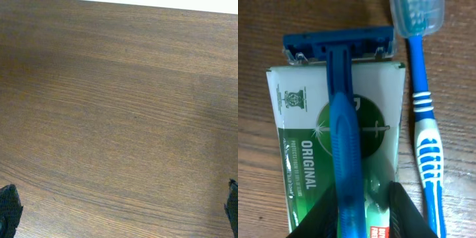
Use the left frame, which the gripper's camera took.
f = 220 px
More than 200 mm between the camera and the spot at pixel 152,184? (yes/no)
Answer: yes
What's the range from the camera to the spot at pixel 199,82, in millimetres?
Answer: About 388 mm from the camera.
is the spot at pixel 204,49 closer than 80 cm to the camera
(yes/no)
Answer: yes
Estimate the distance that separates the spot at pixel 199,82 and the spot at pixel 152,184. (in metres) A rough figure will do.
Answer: Somewhere around 0.20 m.
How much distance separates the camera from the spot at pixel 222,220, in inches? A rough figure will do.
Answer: Depth: 12 in.
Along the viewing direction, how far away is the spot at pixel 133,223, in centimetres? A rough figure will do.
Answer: 33 cm.
